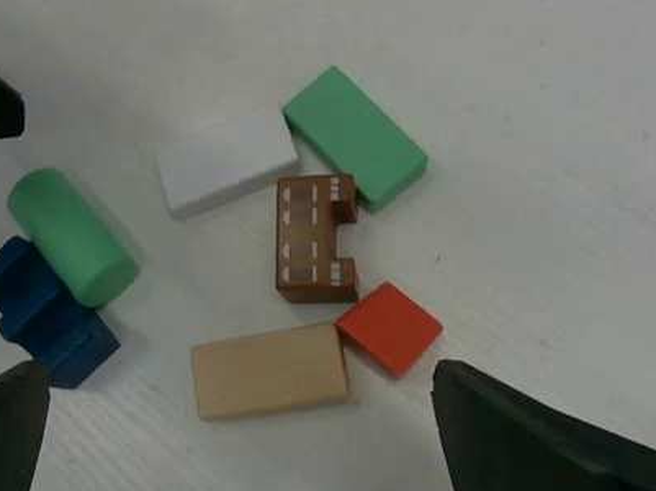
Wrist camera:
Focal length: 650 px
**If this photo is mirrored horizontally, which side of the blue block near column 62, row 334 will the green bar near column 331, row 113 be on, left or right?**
left

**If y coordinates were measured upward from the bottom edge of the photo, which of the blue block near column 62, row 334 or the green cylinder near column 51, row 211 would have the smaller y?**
the blue block

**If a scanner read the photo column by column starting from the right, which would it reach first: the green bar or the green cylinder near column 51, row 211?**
the green bar

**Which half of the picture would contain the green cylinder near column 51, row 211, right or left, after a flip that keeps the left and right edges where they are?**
left

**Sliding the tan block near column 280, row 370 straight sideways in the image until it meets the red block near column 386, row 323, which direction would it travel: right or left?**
right

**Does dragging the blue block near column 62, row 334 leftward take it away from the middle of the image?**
yes

